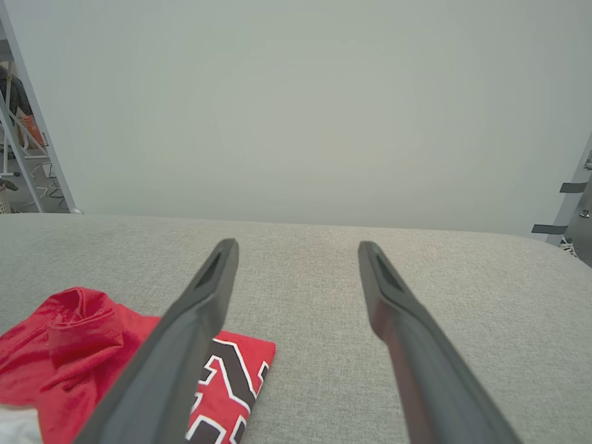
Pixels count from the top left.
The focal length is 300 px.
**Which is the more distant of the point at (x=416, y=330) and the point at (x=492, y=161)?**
The point at (x=492, y=161), it's more distant.

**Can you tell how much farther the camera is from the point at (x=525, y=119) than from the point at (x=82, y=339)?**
13.1 inches more distance.

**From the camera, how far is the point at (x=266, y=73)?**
Looks like 22.7 inches.

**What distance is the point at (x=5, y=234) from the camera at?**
I'd say 18.0 inches.

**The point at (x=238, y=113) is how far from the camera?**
It's about 24.5 inches away.

